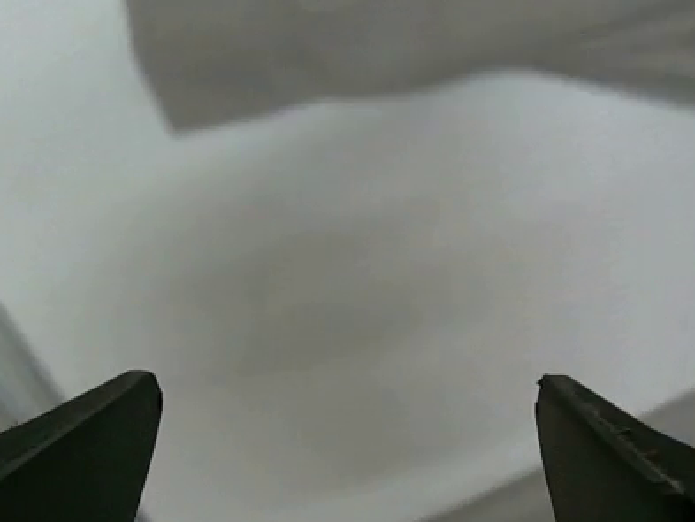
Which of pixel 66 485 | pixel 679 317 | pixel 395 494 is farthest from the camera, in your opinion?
pixel 395 494

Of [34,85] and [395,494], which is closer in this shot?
[34,85]

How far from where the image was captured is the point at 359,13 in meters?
0.23

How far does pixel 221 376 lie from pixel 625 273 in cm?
16.0

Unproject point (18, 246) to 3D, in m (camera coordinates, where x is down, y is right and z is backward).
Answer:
(-0.005, -0.121, -0.259)

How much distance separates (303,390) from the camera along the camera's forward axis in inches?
10.90

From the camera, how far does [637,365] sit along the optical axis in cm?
27.0

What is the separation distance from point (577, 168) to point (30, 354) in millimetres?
219

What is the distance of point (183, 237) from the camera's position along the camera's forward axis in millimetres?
256

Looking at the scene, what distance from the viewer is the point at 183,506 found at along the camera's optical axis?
0.986ft

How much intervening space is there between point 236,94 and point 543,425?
0.500ft

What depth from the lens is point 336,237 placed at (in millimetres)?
254

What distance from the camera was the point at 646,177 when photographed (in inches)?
9.56

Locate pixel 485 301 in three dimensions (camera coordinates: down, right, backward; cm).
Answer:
(1.6, 5.2, -26.1)

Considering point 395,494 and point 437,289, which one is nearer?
point 437,289

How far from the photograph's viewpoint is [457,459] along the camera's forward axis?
28.7cm

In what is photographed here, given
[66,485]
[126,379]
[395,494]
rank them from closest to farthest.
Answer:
[66,485], [126,379], [395,494]

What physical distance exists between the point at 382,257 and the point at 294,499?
0.391 ft

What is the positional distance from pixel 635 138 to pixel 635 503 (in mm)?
177

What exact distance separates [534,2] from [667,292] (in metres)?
0.12

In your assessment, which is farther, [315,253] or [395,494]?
[395,494]

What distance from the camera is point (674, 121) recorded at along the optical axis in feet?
0.77

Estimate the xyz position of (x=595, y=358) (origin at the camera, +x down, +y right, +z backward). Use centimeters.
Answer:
(3.8, 9.8, -26.9)
